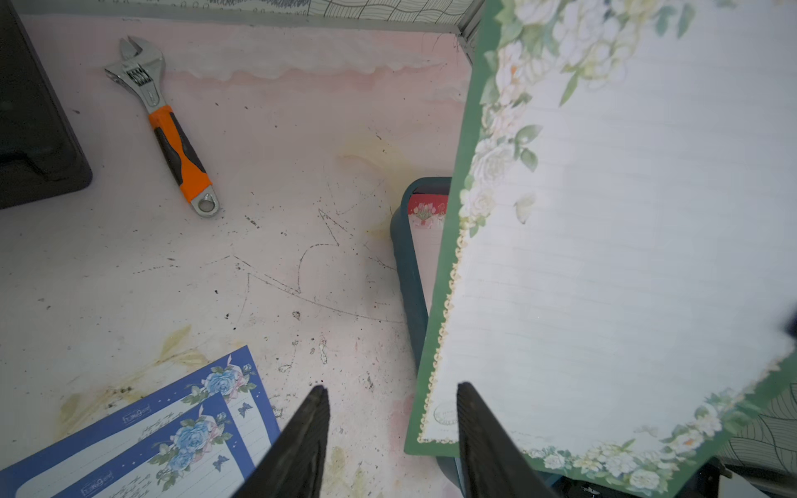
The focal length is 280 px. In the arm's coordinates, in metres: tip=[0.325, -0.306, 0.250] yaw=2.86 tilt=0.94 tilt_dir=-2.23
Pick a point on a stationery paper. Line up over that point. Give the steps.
Stationery paper: at (615, 296)
Spot straight below the gripper: (292, 375)
Offset right in the image ≈ 0.115 m
Offset up in the image ≈ 0.039 m
Image right, in the arm's axes = (cos(yaw), sin(yaw)) = (cos(2.86), sin(2.86)) = (-0.961, 0.278)
Image up, in the arm's axes = (-sin(yaw), cos(yaw)) = (-0.278, -0.961)
Move = offset right * image right + offset up * image up = 0.115 * (-0.961, 0.278) + 0.039 * (-0.278, -0.961) = (-0.121, -0.006) m
Target = tip + move = (0.325, -0.306) + (-0.121, -0.006) = (0.204, -0.312) m
Distance to move = sqrt((-0.121)^2 + (-0.006)^2) = 0.121 m
Already lined up (within 0.02 m)? 0.121 >= 0.02, so no
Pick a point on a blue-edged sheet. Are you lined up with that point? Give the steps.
Blue-edged sheet: at (67, 455)
Spot straight below the gripper: (292, 375)
Offset right in the image ≈ -0.154 m
Offset up in the image ≈ -0.048 m
Image right, in the arm's axes = (cos(yaw), sin(yaw)) = (cos(2.86), sin(2.86)) = (-0.961, 0.278)
Image up, in the arm's axes = (-sin(yaw), cos(yaw)) = (-0.278, -0.961)
Move = offset right * image right + offset up * image up = -0.154 * (-0.961, 0.278) + (-0.048) * (-0.278, -0.961) = (0.161, 0.003) m
Target = tip + move = (0.325, -0.306) + (0.161, 0.003) = (0.486, -0.303) m
Distance to move = sqrt(0.161^2 + 0.003^2) = 0.161 m
Lined up (within 0.02 m)? 0.161 >= 0.02, so no
